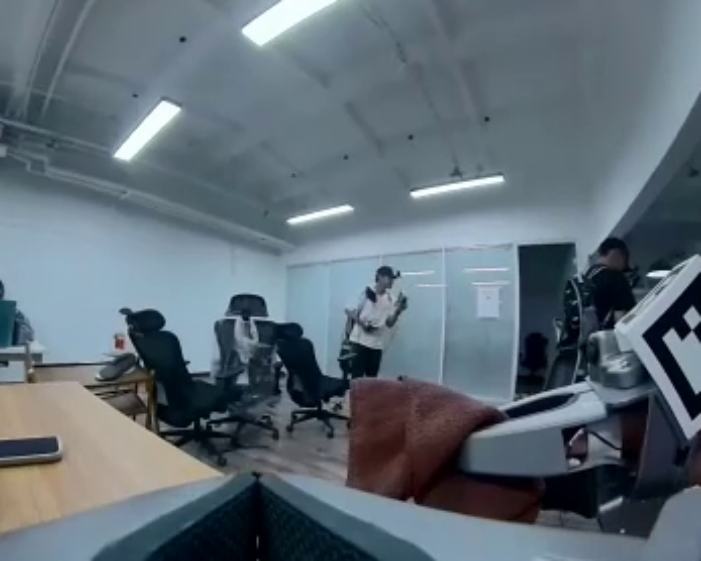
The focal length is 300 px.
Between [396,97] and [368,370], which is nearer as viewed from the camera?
[368,370]

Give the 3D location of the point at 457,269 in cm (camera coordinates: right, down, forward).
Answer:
(173.5, -19.7, 512.6)

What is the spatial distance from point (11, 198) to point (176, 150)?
2.529 metres

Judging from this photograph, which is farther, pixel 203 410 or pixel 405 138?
pixel 405 138

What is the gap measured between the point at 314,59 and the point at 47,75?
2811mm

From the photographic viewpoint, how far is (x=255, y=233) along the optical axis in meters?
5.518

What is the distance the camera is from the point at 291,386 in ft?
8.620

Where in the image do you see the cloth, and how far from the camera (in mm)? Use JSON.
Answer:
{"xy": [409, 444], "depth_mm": 187}

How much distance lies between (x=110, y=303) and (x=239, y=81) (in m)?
3.344

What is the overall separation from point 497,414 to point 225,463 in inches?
80.40

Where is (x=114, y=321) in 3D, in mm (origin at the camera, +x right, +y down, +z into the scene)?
(-3212, 497, 3326)

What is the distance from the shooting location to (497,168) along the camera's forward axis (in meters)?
5.103

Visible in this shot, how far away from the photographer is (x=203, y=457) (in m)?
1.704

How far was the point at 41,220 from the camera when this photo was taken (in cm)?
258.3

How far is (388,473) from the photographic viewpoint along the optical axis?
0.183m

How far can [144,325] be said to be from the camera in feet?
4.732

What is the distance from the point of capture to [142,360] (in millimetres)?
1563

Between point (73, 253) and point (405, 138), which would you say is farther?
point (405, 138)
